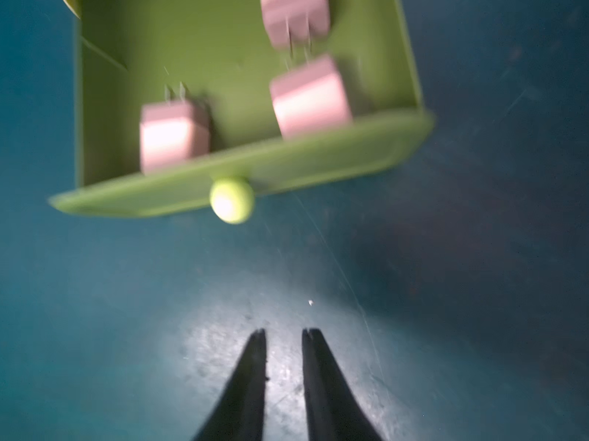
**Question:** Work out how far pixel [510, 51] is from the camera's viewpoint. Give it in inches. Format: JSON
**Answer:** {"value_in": 6.0}

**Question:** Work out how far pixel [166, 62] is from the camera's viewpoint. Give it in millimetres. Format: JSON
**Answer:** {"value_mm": 193}

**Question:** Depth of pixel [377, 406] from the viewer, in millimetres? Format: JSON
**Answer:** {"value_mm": 147}

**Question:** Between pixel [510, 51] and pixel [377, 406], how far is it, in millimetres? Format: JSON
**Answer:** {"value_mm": 208}

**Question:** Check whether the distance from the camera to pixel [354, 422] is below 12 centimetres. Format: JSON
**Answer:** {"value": true}

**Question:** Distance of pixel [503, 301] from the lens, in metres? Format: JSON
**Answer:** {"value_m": 0.141}

